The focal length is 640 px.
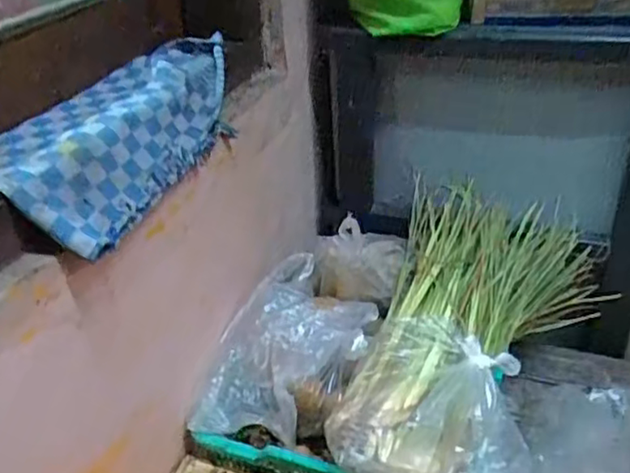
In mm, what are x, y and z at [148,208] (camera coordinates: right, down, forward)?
(-148, -25, 566)

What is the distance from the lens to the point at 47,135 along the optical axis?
536mm

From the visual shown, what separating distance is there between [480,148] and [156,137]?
0.476 m

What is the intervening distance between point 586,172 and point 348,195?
33.8cm

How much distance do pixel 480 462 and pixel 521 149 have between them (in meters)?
0.444

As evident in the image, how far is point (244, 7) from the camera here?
2.533ft

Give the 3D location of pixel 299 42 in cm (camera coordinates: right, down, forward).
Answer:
(-2.0, -25.3, 83.9)

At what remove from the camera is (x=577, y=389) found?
878 mm

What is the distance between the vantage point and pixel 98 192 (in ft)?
1.712

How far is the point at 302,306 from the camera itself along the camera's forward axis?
2.505 feet

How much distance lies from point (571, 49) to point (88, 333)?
2.108 feet

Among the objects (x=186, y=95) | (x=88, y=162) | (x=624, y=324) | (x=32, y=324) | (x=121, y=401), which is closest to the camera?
(x=32, y=324)

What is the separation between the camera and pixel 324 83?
90.8 cm

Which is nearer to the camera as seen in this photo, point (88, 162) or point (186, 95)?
point (88, 162)

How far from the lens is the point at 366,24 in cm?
82.5

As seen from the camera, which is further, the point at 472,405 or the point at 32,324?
the point at 472,405

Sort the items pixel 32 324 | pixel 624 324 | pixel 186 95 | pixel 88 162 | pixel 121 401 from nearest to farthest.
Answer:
pixel 32 324 → pixel 88 162 → pixel 121 401 → pixel 186 95 → pixel 624 324

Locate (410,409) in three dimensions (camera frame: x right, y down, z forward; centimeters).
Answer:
(9.4, 17.1, 64.6)

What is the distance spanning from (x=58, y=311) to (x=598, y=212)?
0.744 m

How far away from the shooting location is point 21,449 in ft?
1.565

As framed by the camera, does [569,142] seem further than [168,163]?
Yes

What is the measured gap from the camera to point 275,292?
762mm

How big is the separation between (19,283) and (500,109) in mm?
705
